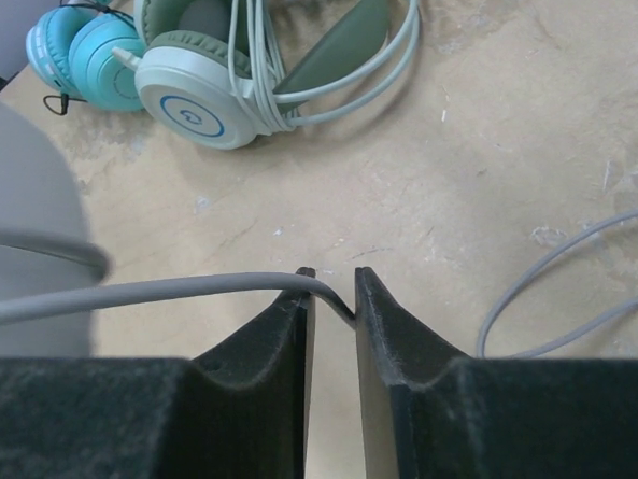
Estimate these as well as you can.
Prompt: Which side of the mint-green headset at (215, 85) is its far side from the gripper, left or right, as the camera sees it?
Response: left

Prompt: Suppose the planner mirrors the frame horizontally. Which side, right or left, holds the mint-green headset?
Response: right

